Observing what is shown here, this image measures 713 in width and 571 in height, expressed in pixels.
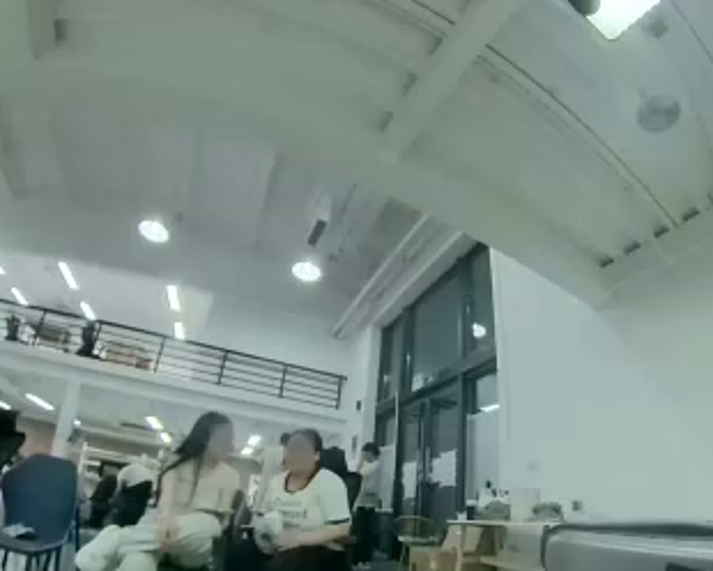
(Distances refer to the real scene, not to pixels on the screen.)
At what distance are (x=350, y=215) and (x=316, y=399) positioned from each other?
3.64 m

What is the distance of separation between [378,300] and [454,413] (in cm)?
300.3

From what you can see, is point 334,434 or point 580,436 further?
point 334,434

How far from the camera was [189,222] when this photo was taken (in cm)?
649.5

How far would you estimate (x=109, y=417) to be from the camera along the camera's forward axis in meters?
5.28

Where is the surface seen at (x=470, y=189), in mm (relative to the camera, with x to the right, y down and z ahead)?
(637, -569, 1997)

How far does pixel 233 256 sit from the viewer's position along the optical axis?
716.4cm

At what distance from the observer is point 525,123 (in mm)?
1725

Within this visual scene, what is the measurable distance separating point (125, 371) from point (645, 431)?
7079 mm

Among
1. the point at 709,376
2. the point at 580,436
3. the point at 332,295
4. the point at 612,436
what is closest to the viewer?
the point at 709,376

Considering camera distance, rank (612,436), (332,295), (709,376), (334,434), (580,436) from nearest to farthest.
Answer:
(709,376)
(612,436)
(580,436)
(334,434)
(332,295)

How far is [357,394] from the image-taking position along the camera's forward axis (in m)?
6.45

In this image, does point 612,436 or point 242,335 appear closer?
point 612,436

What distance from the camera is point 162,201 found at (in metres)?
6.08

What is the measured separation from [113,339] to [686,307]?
7.97 metres

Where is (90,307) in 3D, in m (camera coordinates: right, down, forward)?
(-5.316, 0.113, 6.258)

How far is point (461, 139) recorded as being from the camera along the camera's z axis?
6.127ft

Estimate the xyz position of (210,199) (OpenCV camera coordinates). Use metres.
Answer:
(-2.492, -1.563, 6.060)

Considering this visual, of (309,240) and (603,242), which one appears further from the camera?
(309,240)

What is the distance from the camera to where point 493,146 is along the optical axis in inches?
73.57

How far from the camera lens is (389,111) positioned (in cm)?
179.7

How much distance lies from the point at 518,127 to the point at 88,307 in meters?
7.71

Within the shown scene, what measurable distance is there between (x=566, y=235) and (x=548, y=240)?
21.8 centimetres
